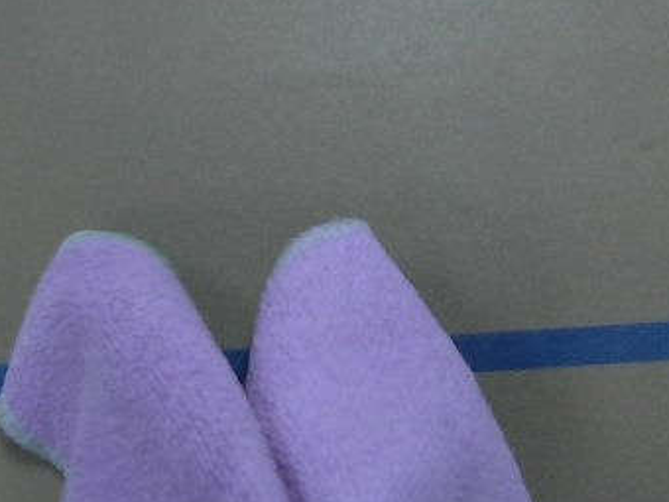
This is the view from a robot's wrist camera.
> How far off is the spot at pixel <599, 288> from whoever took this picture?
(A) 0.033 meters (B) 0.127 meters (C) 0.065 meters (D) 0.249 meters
(D) 0.249 meters
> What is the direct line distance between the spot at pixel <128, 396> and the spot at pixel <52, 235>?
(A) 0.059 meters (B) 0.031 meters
(A) 0.059 meters
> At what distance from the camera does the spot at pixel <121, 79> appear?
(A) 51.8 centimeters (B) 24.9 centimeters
(B) 24.9 centimeters
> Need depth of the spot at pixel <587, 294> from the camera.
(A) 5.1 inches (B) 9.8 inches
(B) 9.8 inches
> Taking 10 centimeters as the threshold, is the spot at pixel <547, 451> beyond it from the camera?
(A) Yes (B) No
(A) Yes
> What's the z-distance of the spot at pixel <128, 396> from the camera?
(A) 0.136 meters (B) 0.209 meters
(B) 0.209 meters
